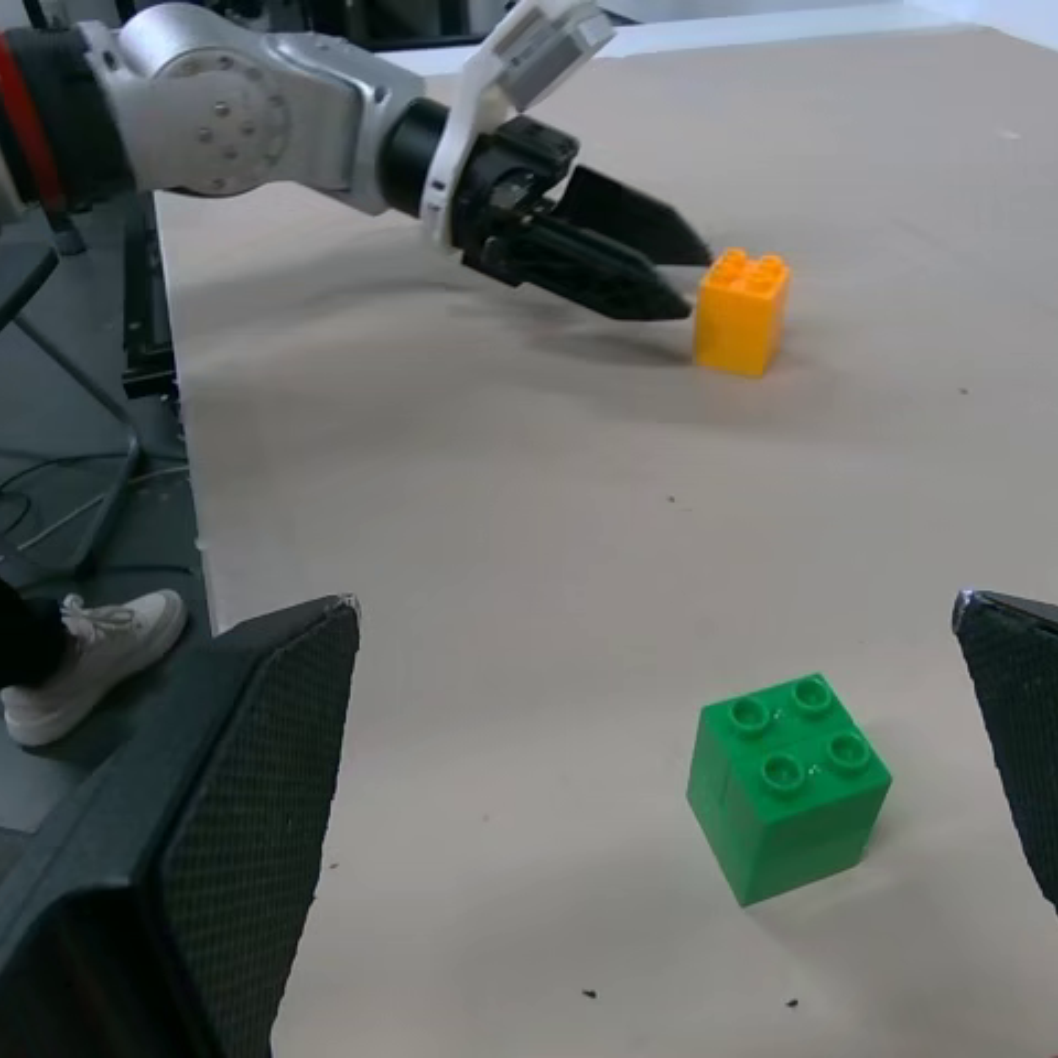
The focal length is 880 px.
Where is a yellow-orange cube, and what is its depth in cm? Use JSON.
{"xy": [741, 307], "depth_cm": 34.0}
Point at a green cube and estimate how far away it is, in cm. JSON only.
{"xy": [790, 783], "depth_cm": 17.7}
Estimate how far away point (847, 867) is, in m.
0.199
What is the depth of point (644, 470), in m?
0.311
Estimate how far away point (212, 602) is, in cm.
26.4
